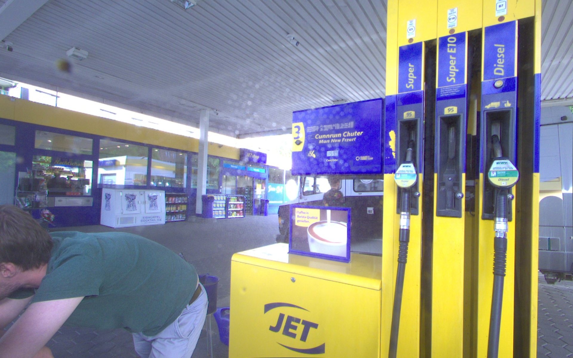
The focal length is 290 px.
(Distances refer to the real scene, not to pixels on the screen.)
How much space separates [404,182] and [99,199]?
1097 cm

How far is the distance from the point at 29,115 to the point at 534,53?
1088cm

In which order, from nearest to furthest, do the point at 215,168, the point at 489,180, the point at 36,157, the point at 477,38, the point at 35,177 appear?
the point at 477,38
the point at 489,180
the point at 35,177
the point at 36,157
the point at 215,168

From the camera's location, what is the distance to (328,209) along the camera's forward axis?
485cm

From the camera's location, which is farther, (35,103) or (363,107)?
(35,103)

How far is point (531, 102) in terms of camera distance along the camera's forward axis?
1.17 m

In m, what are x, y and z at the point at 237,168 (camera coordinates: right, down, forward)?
(-2.59, -0.81, 15.47)

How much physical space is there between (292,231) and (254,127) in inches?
379

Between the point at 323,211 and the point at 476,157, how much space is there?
157 inches

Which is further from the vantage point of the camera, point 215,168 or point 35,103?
point 215,168

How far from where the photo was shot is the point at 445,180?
51.0 inches

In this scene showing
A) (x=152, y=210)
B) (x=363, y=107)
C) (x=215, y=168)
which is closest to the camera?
(x=363, y=107)

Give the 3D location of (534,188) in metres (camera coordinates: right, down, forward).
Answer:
(0.85, 0.01, 1.01)

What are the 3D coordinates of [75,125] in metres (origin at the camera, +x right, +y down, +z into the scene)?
(-6.59, -1.76, 9.15)

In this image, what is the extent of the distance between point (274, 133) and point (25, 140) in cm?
1058

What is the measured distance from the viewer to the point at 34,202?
299 inches

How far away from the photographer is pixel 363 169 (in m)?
1.24

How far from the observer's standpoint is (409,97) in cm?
113

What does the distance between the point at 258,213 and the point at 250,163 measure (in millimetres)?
2875

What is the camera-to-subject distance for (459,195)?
1.27 m

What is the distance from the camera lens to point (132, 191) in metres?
9.86

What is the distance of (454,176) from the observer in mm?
1195
